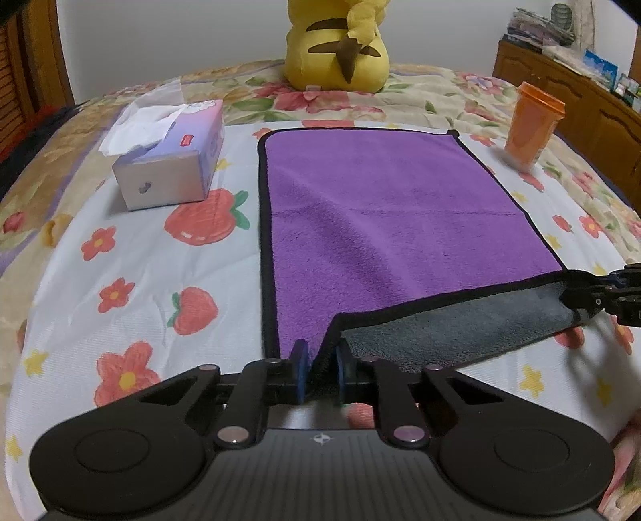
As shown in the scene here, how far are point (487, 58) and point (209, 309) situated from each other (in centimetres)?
205.9

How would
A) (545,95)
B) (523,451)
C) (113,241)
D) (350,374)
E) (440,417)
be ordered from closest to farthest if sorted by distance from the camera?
(523,451) → (440,417) → (350,374) → (113,241) → (545,95)

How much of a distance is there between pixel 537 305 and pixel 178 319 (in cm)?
26.3

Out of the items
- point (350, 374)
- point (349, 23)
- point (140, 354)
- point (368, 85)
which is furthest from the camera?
point (368, 85)

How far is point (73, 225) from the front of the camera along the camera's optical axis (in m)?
0.230

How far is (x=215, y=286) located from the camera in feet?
0.648

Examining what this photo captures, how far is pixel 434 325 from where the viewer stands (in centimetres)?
17.3

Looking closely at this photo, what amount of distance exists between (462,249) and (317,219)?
12.6 centimetres

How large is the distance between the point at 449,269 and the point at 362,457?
0.634ft

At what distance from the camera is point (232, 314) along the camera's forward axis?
18.5 centimetres

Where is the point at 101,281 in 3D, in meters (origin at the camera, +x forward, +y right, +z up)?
(0.192, -0.181, -0.003)

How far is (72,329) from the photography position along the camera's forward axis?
6.31 inches

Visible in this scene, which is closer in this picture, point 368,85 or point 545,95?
point 545,95

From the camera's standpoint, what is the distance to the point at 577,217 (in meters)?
0.307

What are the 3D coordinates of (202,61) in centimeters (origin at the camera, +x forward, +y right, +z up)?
(112.7, -61.8, 110.0)

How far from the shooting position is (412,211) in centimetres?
25.8

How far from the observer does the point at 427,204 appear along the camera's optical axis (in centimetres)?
26.8

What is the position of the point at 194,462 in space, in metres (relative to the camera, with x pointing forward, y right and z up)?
(0.047, -0.026, -0.037)

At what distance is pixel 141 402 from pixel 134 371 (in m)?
0.113

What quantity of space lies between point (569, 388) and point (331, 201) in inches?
9.90

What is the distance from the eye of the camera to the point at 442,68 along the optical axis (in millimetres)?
747

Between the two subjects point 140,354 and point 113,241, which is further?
point 113,241

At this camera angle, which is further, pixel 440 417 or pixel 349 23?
pixel 349 23
